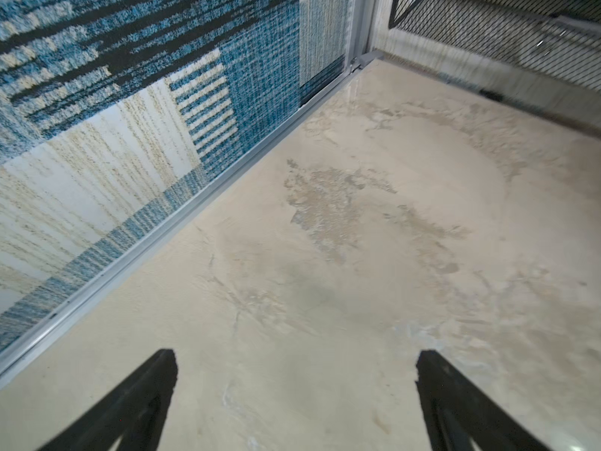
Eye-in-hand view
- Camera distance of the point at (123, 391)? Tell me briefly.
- The estimated depth of the point at (123, 391) from the camera is 7.2 cm.
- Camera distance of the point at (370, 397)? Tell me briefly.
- The estimated depth of the point at (370, 397) from the camera is 19.6 cm.
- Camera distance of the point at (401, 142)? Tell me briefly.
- The estimated depth of the point at (401, 142) from the camera is 33.4 cm.
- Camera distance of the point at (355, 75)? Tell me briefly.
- The estimated depth of the point at (355, 75) from the camera is 41.5 cm.
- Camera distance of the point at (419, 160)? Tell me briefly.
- The estimated depth of the point at (419, 160) from the camera is 31.7 cm.
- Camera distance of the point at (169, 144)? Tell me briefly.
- The estimated depth of the point at (169, 144) from the camera is 29.2 cm.
